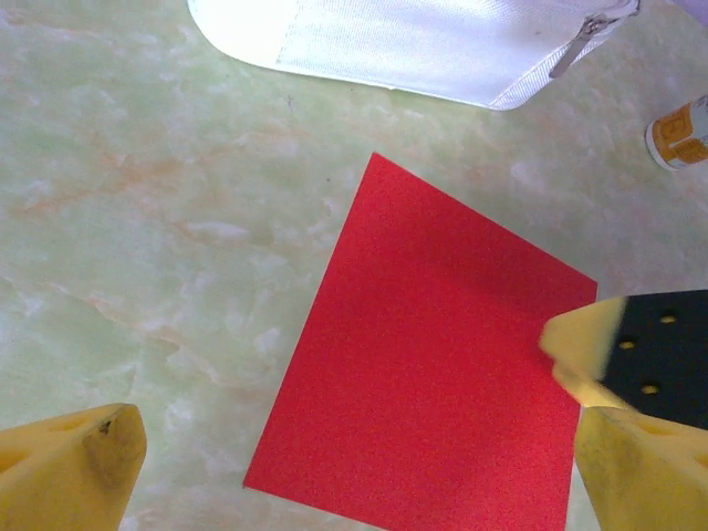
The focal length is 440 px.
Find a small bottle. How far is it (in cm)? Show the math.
Location: (677, 135)
Endpoints: (672, 111), (697, 163)
Size in the image = √((697 − 672)² + (163 − 111)²) = 58 px
True size ≈ 5.0 cm
Depth = focal length × true size / size in the image = 440 × 5.0 / 58 = 37.9 cm
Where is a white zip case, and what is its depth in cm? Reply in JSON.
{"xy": [420, 45], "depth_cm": 24.5}
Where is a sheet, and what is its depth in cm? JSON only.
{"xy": [431, 366], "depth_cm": 25.3}
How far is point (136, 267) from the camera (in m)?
0.204
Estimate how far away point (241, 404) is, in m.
0.209
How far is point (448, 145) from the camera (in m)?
0.297
